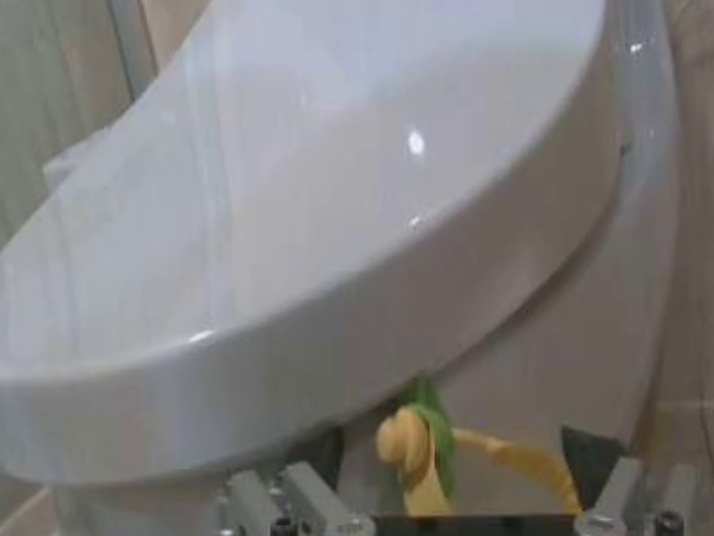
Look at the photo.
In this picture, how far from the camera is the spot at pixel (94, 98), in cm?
103.5 cm.
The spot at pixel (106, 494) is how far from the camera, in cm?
22.9 cm.
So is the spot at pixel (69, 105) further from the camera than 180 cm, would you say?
No.
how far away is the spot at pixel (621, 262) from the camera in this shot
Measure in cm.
31.9 cm.
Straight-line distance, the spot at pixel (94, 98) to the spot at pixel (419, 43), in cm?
82.3 cm.
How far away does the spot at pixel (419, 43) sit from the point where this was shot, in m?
0.373 m.
